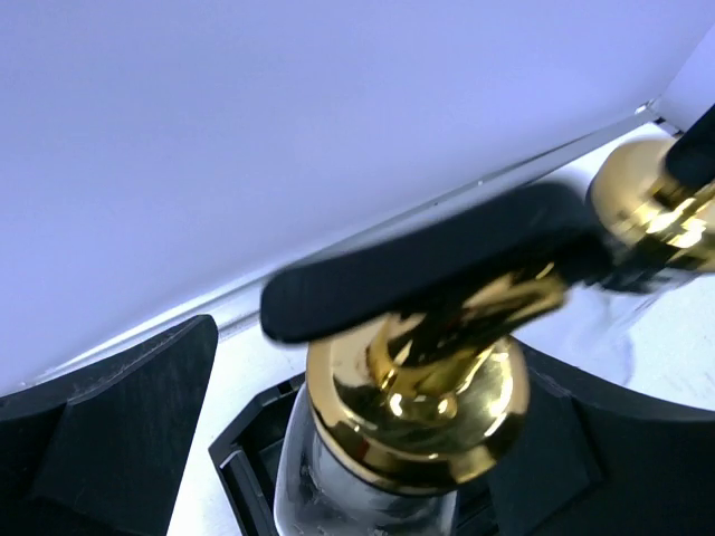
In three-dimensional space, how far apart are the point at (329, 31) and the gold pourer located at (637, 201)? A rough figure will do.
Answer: approximately 206 millimetres
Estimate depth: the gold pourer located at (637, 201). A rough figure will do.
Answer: approximately 89 millimetres
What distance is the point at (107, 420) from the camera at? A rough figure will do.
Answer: approximately 86 millimetres
